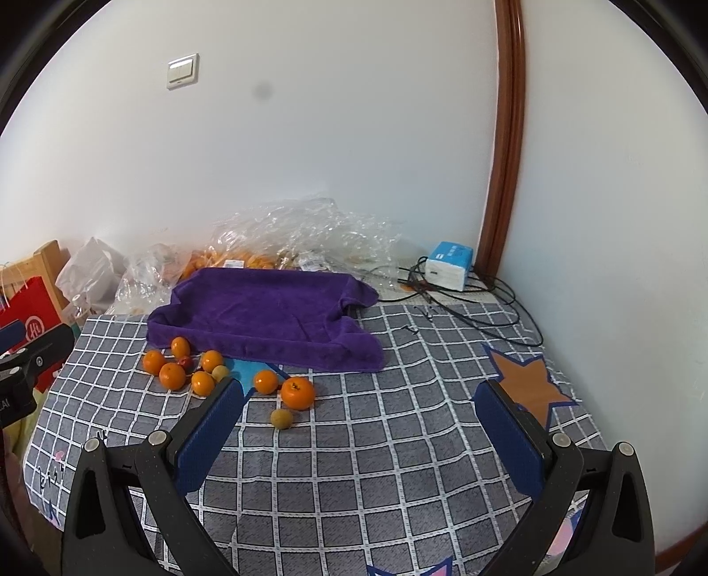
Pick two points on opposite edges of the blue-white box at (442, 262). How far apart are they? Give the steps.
True span ~ 9.2 cm
Opposite edges: (427, 258), (469, 271)
Span in the image = sqrt((469 - 427)**2 + (271 - 258)**2) = 44 px
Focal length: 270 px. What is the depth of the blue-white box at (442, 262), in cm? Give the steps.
Distance from the camera = focal length * true span / span in the image = 270 * 9.2 / 44 = 56.5 cm
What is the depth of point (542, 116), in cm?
39.0
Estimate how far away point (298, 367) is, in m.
0.364
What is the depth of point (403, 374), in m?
0.360
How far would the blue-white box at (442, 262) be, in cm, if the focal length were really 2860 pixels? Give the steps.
Distance from the camera = focal length * true span / span in the image = 2860 * 9.2 / 44 = 598.0 cm
